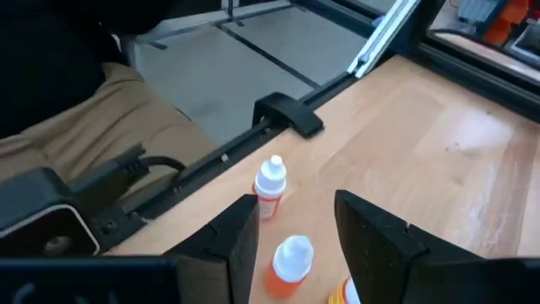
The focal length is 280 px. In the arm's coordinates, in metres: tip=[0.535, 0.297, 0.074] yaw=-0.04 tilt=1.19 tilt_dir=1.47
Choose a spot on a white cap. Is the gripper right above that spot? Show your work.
White cap: at (293, 257)
Spot straight below the gripper: (284, 234)
Error right in the image ≈ 0.003 m
Error up in the image ≈ -0.011 m
Image right, in the arm's axes = (cos(yaw), sin(yaw)) = (cos(-0.04), sin(-0.04)) = (0.999, -0.040)
Image up, in the arm's axes = (-sin(yaw), cos(yaw)) = (0.040, 0.999)
Move = error right · image right + error up · image up = 0.003 · (0.999, -0.040) + (-0.011) · (0.040, 0.999) = (0.003, -0.011) m
Target = tip + move = (0.535, 0.297) + (0.003, -0.011) = (0.538, 0.286) m
Distance to move = √(0.003² + (-0.011)²) = 0.011 m
Lined up (within 0.02 m)? 0.011 < 0.02, so yes
